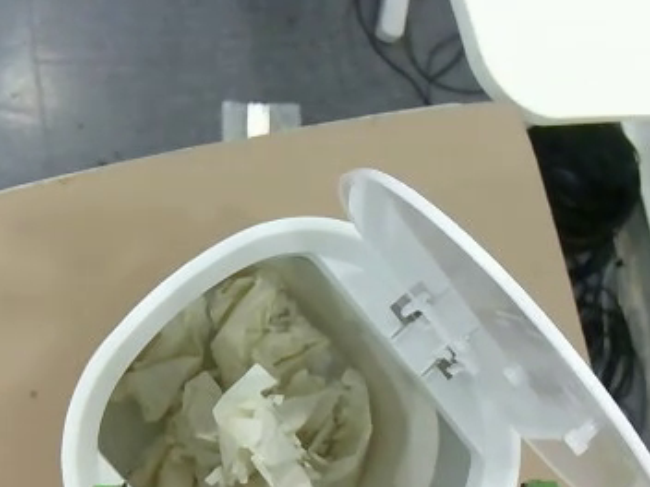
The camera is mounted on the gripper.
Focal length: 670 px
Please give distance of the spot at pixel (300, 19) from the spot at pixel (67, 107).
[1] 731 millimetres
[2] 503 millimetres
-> 2
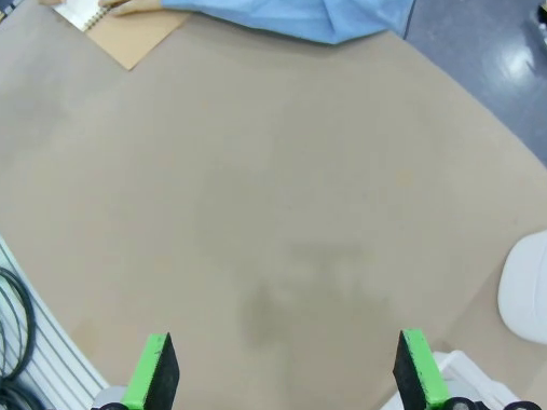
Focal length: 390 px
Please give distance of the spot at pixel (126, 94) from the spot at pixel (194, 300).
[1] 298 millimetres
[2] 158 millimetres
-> 1
